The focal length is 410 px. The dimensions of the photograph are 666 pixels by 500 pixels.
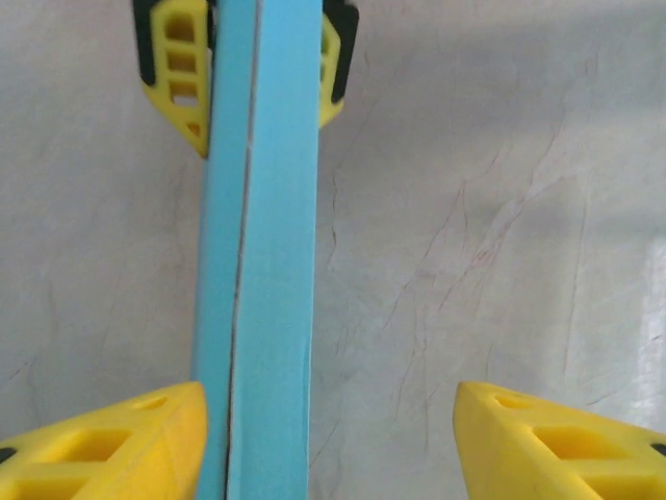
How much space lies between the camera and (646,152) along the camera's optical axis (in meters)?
0.236

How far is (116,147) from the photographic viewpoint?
33.8 cm

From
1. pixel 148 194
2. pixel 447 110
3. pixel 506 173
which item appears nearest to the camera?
pixel 506 173

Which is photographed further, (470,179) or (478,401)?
(470,179)

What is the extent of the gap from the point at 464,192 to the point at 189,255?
7.52 inches

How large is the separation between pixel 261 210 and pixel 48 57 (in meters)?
0.420

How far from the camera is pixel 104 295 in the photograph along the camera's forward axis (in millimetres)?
298

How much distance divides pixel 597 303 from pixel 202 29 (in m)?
0.233

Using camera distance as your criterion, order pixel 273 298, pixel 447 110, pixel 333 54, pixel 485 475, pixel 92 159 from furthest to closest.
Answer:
pixel 92 159, pixel 447 110, pixel 333 54, pixel 273 298, pixel 485 475

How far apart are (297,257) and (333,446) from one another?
0.159m

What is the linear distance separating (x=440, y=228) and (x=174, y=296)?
0.185 metres

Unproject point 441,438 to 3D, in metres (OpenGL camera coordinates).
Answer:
(0.062, -0.100, -0.219)

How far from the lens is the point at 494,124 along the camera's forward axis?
0.264 metres

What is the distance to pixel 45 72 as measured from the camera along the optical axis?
0.390 metres

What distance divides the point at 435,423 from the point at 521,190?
146 millimetres

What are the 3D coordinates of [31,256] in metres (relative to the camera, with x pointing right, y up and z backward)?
(-0.238, -0.004, -0.326)

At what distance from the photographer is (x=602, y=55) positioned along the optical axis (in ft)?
0.854

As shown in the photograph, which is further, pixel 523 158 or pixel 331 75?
pixel 523 158

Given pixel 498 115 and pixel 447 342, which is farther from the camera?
pixel 498 115

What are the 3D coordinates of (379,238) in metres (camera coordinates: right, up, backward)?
(0.033, 0.008, -0.260)

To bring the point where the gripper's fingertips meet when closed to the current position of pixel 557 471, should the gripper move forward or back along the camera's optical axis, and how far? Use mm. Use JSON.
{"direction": "back", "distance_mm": 35}

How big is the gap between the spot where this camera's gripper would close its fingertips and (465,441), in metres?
0.030

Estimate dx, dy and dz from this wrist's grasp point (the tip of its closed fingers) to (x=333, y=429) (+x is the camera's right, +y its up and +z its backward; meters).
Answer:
(0.003, -0.067, -0.140)

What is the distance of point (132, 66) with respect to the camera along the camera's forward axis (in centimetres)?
36.3

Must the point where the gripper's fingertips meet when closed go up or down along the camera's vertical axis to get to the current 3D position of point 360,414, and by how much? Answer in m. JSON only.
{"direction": "down", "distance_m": 0.057}

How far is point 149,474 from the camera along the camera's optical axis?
0.066 metres

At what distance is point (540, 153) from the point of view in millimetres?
251
